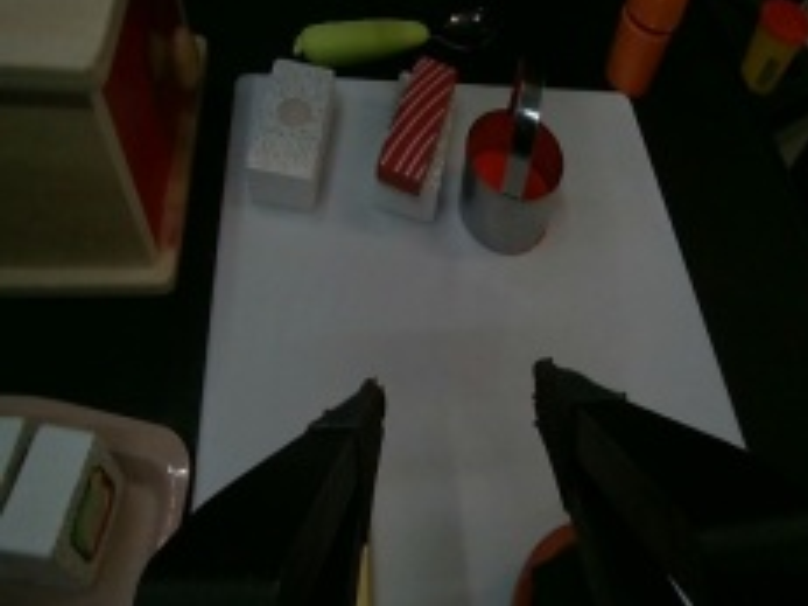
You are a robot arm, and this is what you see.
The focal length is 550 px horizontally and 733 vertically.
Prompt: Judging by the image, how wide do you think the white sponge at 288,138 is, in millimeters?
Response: Probably around 44 millimeters.

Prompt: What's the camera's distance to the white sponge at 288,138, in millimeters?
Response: Close to 309 millimeters.

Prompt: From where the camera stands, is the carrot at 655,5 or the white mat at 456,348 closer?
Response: The white mat.

